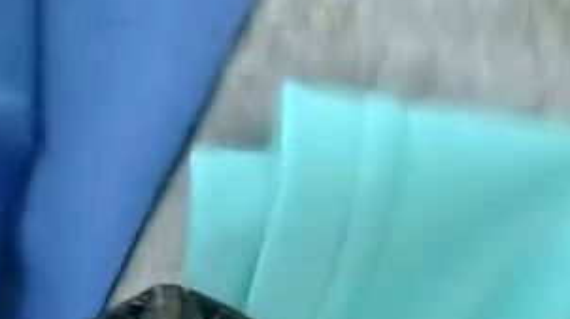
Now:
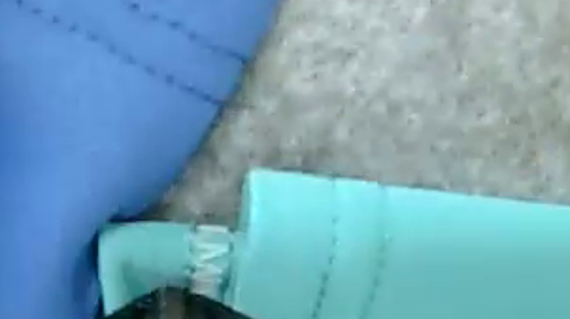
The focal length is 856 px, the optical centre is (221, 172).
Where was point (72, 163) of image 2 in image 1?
[130, 22]
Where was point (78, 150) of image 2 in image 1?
[135, 10]
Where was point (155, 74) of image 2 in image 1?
out of view
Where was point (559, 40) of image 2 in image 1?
out of view
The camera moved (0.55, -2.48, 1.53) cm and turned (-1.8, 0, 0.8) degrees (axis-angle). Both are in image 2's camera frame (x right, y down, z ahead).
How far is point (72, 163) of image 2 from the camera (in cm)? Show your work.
Match in image 1: (130, 22)
Lens distortion: small
With the camera's turn undone = (130, 22) rotated by (1.8, 0, -0.8) degrees = (127, -5)
Parallax in y = -5 - 163 = -168 px
Pixels from centre = -5 - 172 = -177 px
Depth = (focal length * move down - pixels from centre * move ahead) / parallax = (856 * (-2.48) - (-177) * 1.53) / (-168) = (-2122.88 - (-270.81)) / (-168) = -1852.07 / (-168) = 11.0 cm
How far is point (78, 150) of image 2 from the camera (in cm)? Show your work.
Match in image 1: (135, 10)
Lens distortion: small
With the camera's turn undone = (135, 10) rotated by (1.8, 0, -0.8) degrees = (132, -17)
Parallax in y = -17 - 150 = -167 px
Pixels from centre = -17 - 172 = -189 px
Depth = (focal length * move down - pixels from centre * move ahead) / parallax = (856 * (-2.48) - (-189) * 1.53) / (-167) = (-2122.88 - (-289.17)) / (-167) = -1833.71 / (-167) = 11.0 cm
